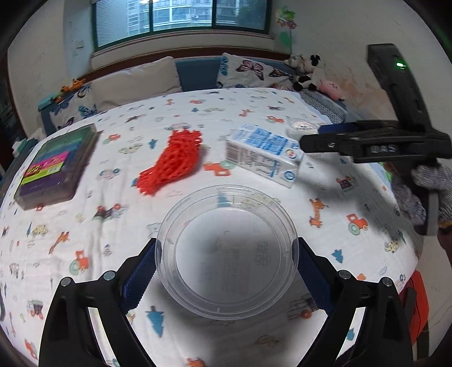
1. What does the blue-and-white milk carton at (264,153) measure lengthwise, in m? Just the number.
0.106
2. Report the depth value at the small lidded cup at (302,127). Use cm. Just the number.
31.2
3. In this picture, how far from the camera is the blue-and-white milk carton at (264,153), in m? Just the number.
0.220
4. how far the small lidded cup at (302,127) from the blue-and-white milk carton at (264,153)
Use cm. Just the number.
16.2
